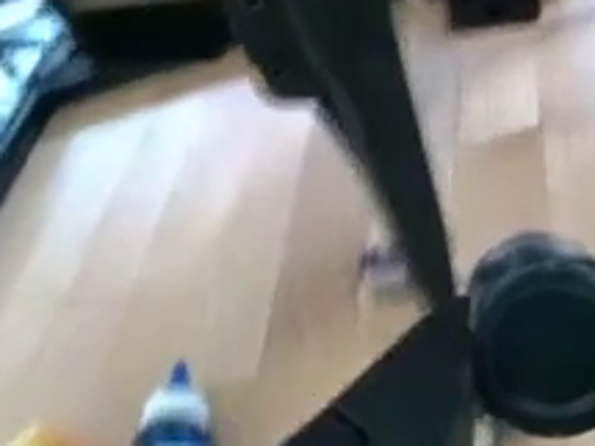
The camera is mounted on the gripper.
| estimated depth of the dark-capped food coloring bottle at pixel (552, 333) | 0.096 metres |
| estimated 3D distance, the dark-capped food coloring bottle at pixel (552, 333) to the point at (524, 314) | 0.004 metres |
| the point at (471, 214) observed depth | 0.429 metres |
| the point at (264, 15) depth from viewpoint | 0.170 metres |
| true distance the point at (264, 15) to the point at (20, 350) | 0.399 metres |
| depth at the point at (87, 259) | 0.565 metres |
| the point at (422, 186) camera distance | 0.148 metres |
